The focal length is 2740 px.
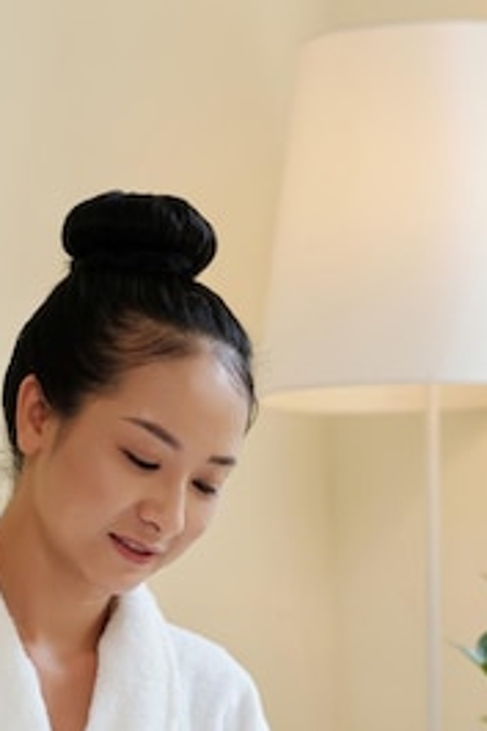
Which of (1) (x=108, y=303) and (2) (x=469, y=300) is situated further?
(2) (x=469, y=300)

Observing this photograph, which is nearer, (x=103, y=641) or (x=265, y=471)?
(x=103, y=641)

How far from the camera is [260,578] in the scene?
320 centimetres

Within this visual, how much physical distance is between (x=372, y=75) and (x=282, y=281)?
0.24 metres

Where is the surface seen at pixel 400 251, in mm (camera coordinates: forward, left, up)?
(2915, -166, 120)

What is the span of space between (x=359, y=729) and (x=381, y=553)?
0.21m

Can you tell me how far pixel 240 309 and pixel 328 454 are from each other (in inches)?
9.3

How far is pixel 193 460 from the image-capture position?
193 centimetres

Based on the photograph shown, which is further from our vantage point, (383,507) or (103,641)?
(383,507)

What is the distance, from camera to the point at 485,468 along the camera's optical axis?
3.19 meters

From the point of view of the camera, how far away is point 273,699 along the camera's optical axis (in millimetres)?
3205

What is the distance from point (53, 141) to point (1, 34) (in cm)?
13

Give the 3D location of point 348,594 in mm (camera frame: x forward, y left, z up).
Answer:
(3311, -127, -278)

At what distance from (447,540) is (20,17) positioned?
31.3 inches

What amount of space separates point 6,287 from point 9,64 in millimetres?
238

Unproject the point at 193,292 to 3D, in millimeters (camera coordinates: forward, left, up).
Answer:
(2005, 36, 53)

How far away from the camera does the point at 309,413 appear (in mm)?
3284

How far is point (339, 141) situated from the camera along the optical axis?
2.99 metres

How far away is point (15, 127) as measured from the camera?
2933 millimetres

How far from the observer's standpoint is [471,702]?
10.4 feet

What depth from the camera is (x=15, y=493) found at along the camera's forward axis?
6.74ft
